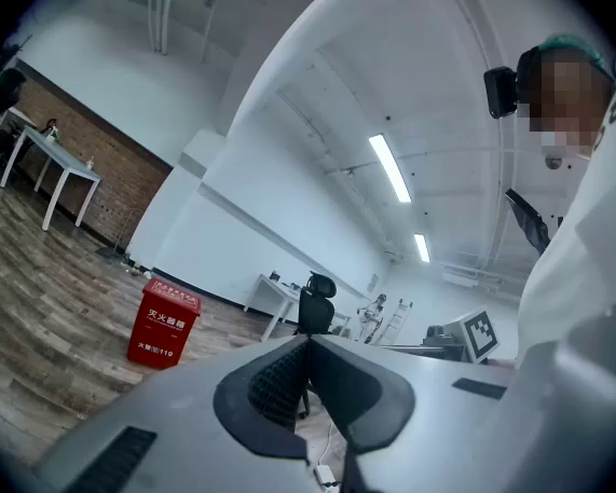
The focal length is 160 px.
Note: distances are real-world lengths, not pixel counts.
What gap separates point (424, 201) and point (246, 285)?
12.165 feet

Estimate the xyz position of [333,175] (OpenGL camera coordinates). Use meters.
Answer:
(0.526, 1.453, -3.180)

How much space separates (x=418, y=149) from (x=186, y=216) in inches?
139.76

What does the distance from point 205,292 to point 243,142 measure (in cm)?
242.6

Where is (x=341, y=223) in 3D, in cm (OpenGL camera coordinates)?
(75.4, 51.5, -364.1)

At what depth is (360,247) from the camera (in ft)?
13.72

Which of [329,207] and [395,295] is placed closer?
[329,207]

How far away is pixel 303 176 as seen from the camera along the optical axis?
291.0 cm

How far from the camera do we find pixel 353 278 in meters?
4.21

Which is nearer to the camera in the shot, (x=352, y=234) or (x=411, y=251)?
(x=352, y=234)

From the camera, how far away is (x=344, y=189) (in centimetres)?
345.3

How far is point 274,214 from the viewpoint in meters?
2.70

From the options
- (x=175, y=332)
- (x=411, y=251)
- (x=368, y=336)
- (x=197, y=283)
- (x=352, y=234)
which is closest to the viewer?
(x=175, y=332)

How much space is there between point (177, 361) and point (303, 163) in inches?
126.70

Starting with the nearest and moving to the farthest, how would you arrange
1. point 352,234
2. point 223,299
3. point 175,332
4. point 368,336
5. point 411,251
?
1. point 175,332
2. point 223,299
3. point 368,336
4. point 352,234
5. point 411,251

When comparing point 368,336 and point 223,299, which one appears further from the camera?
point 368,336

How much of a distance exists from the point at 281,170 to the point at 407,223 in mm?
3081

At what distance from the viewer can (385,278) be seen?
524.1 cm

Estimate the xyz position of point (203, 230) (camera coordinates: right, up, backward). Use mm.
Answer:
(-1559, 257, -2190)

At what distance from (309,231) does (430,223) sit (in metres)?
2.73

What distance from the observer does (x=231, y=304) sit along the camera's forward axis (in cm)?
255.7

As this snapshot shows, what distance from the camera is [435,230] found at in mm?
3216

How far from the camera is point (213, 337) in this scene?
1.43 m
